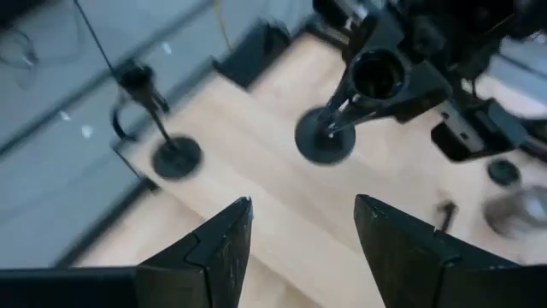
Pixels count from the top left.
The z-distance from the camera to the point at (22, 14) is 71.2in.
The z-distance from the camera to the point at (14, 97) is 60.1in.
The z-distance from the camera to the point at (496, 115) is 7.2in.
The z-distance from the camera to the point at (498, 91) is 27.4in.
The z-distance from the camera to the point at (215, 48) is 72.5in.
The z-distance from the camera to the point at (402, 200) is 15.2in.
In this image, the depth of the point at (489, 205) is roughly 21.6in.
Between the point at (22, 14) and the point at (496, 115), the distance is 102.4in.
